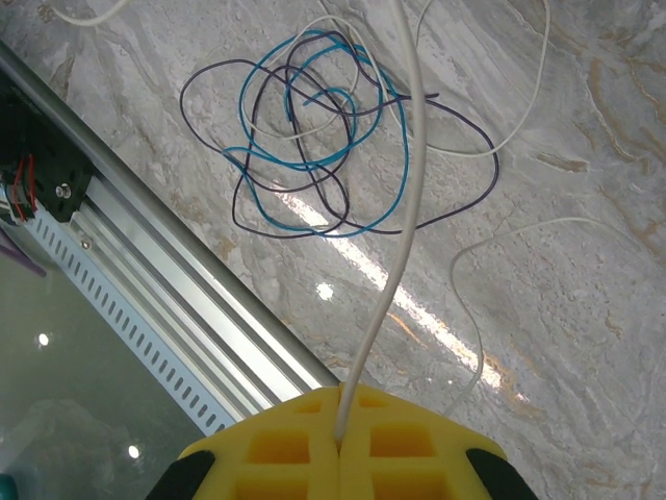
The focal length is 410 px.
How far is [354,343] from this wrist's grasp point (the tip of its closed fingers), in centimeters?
18.6

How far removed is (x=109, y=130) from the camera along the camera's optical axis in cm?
34.0

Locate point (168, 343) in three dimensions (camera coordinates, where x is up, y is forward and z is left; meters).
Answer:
(-0.080, 0.351, 0.144)

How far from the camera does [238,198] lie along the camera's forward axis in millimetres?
297

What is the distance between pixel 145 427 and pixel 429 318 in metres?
0.308

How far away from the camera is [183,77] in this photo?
0.299 meters

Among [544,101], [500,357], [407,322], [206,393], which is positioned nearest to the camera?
[544,101]

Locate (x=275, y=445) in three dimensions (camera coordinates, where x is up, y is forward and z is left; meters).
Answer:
(-0.035, 0.072, 0.011)

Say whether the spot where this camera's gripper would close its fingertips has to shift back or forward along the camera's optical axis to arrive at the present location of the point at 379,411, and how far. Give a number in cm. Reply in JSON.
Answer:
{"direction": "back", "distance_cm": 1.7}

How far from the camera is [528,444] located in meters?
0.240

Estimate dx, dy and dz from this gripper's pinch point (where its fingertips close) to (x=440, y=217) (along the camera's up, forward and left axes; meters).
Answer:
(0.055, 0.141, -0.060)

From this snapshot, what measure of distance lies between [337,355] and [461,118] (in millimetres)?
172

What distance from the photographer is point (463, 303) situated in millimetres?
242

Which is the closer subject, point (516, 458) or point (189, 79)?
point (516, 458)

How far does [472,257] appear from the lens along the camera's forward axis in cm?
23.6

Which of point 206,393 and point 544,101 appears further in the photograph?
point 206,393

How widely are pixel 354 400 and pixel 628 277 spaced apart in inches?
7.60

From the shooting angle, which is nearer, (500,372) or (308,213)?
(500,372)

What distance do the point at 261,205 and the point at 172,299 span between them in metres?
0.122

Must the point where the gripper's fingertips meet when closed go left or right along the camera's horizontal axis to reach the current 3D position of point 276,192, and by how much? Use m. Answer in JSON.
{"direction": "left", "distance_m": 0.040}

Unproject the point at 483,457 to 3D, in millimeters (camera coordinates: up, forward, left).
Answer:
(-31, 60, -22)

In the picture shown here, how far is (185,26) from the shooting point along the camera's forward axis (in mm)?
291

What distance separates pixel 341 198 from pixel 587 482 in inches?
8.65

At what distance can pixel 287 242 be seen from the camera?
28.5 centimetres

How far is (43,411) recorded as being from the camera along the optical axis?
0.467m

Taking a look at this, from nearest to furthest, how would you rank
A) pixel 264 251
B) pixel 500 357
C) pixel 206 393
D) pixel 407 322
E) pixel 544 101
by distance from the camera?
1. pixel 544 101
2. pixel 500 357
3. pixel 407 322
4. pixel 264 251
5. pixel 206 393

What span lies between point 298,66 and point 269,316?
0.576 ft
